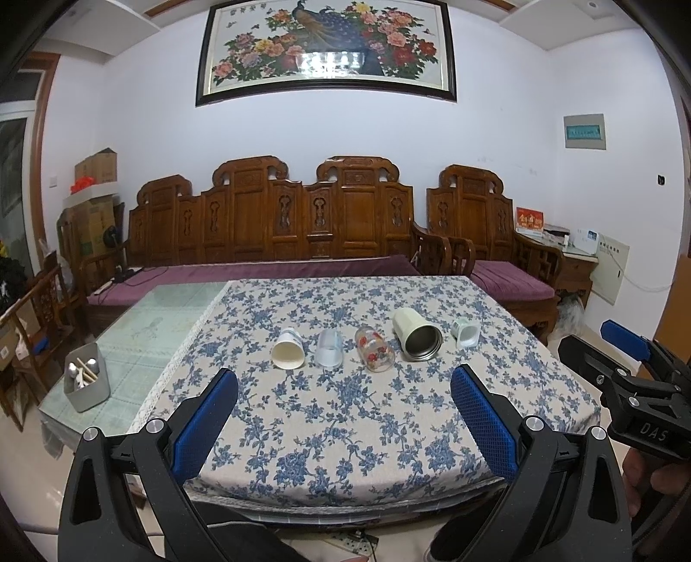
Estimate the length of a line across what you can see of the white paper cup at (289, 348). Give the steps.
Physical size ≈ 6.5 cm
Opposite edges: (272, 348), (303, 348)
Size in pixels = 303 − 272 = 31 px
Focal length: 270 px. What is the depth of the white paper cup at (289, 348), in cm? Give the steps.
Distance = focal length × physical size ÷ size in pixels = 270 × 6.5 ÷ 31 = 56.6 cm
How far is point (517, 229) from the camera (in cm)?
165.5
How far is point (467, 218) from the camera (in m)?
1.644
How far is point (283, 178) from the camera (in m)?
1.550
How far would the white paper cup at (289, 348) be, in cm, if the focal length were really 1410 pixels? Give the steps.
Distance = focal length × physical size ÷ size in pixels = 1410 × 6.5 ÷ 31 = 295.6 cm
